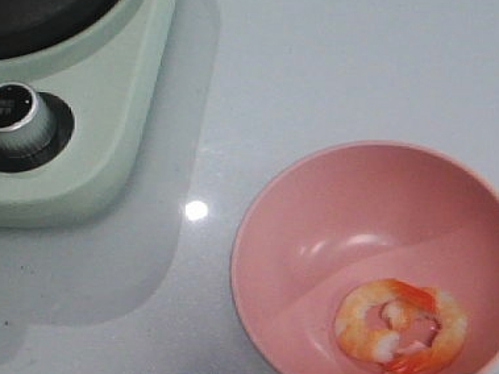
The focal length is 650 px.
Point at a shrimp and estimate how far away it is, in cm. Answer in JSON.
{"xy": [367, 344], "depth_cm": 32.2}
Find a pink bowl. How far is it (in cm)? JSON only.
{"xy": [361, 212], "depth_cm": 34.2}
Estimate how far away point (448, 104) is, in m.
0.410
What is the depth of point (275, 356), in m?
0.282
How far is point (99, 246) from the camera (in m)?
0.370
